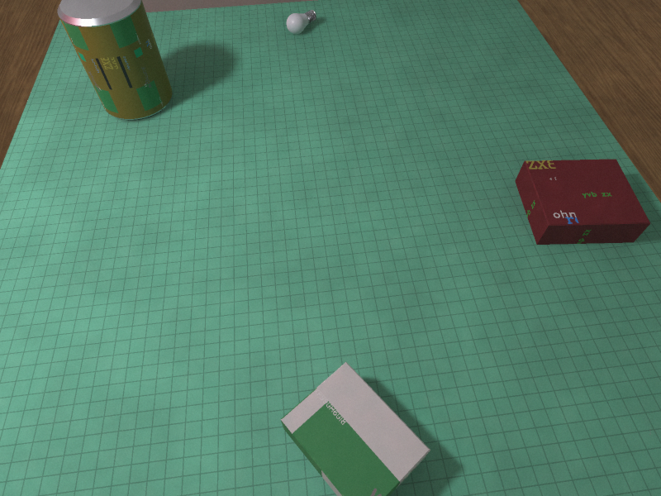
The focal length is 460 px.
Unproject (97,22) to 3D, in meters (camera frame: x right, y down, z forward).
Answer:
(-0.203, -0.197, 0.403)

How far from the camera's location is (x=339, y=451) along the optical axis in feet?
0.91

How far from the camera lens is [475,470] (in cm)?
29.4

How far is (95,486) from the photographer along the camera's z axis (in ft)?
0.95

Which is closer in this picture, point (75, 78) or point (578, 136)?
point (578, 136)

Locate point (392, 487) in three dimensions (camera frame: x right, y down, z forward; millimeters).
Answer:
(35, 137, 265)

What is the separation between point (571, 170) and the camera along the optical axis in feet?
1.33

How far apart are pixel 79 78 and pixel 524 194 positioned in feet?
1.65

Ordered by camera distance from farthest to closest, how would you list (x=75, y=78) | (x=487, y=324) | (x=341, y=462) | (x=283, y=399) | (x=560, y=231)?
(x=75, y=78), (x=560, y=231), (x=487, y=324), (x=283, y=399), (x=341, y=462)

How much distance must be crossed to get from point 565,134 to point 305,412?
0.39 meters

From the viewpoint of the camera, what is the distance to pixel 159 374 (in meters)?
0.33

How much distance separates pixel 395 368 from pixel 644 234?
255mm

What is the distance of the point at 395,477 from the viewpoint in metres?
0.27

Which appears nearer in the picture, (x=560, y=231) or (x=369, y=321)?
(x=369, y=321)

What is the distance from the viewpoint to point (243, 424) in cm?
31.1

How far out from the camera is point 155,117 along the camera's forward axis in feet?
1.62

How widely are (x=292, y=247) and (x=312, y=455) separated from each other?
17.4 centimetres
